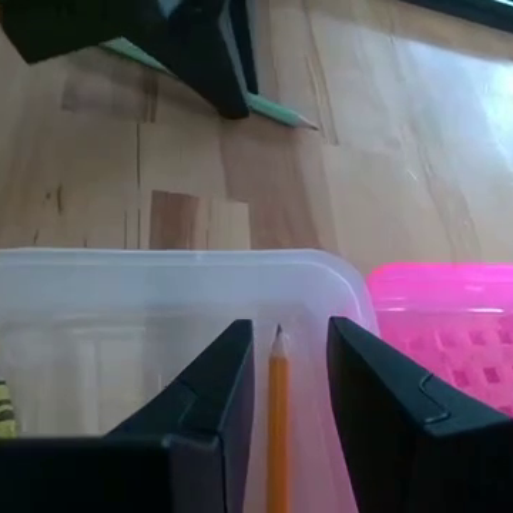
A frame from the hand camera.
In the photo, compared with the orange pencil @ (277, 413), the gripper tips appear higher.
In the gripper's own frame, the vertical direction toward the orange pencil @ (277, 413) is down.
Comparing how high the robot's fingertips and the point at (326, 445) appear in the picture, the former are higher.
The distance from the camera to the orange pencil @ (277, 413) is 162 mm.
